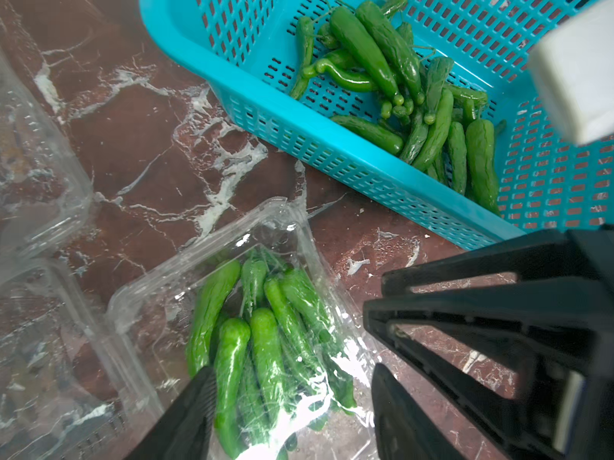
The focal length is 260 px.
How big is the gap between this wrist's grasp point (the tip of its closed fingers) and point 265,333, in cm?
9.3

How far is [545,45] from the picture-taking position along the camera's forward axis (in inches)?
2.93

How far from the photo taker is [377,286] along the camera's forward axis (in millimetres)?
251

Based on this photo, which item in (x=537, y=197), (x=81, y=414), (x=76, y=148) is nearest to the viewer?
(x=81, y=414)

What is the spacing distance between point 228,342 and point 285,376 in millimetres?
48

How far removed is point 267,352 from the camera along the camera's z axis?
0.181 metres

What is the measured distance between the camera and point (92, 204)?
0.198 meters

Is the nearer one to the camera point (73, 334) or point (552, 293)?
point (552, 293)

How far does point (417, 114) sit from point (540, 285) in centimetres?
20.0

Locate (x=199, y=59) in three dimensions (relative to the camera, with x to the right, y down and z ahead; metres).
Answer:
(-0.062, -0.092, 0.144)

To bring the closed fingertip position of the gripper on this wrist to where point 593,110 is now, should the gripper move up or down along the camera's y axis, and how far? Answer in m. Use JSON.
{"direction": "up", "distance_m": 0.080}

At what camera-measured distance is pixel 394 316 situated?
13.7 cm

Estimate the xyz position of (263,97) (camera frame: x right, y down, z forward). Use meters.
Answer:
(-0.026, -0.073, 0.151)

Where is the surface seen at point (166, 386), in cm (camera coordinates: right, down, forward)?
(-10.9, 11.3, 19.4)

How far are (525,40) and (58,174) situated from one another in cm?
44.2

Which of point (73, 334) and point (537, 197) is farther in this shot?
point (537, 197)

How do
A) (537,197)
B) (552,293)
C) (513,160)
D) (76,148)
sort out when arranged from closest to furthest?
(552,293) < (76,148) < (537,197) < (513,160)

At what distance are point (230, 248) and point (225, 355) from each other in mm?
82

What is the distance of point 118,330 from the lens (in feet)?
0.626

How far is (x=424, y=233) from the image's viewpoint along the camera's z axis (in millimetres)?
274

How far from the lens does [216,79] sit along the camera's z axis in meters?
0.146

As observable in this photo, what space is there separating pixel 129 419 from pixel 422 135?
331mm

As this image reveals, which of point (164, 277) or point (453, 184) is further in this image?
point (453, 184)

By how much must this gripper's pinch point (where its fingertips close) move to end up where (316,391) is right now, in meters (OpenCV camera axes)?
(0.012, 0.062, 0.096)

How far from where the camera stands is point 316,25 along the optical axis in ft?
0.895

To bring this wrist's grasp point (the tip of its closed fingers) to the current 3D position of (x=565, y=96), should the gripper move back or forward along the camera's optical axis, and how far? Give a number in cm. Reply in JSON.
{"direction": "back", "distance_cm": 2.1}

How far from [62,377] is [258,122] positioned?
0.229 metres
